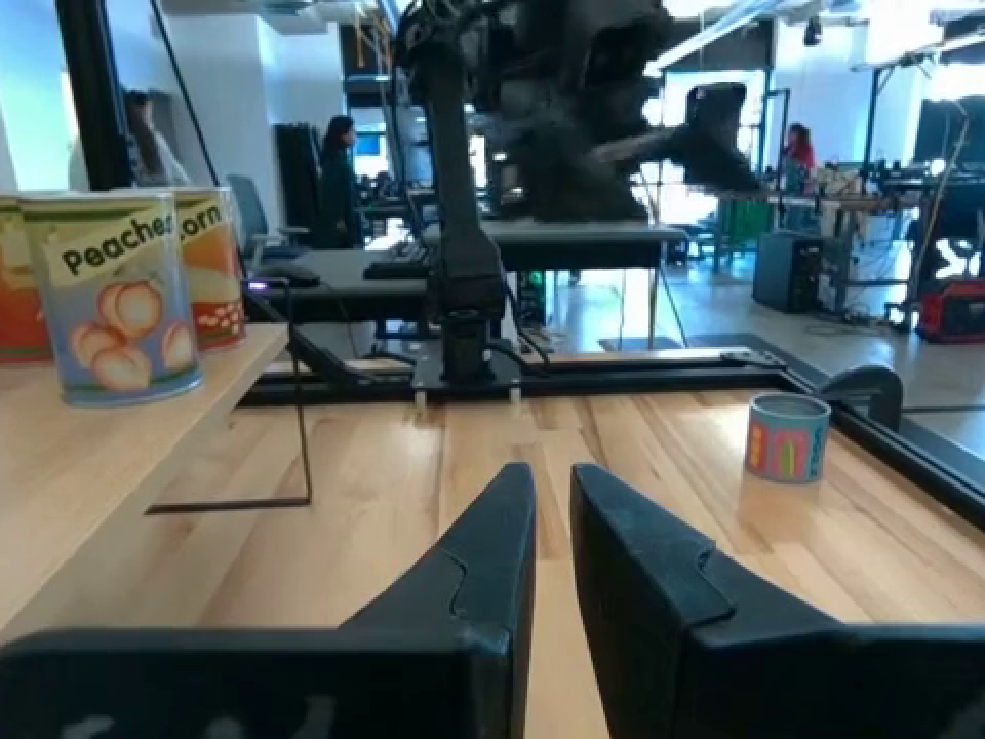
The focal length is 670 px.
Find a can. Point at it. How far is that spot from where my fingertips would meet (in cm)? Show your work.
Where the fingertips would meet: at (564, 484), depth ≈ 10.9 cm
Can: at (105, 245), depth ≈ 29.9 cm
Ahead = object depth − fingertip depth = 29.9 − 10.9 = 19.0 cm
Right of the fingertips ≈ -19.0 cm
Down from the fingertips ≈ -7.6 cm
Distance = √(ahead² + right² + down²) = √(19.0² + (-19.0)² + (-7.6)²) = 27.9 cm
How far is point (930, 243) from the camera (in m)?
4.225
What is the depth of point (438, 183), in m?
0.722
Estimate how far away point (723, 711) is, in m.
0.056
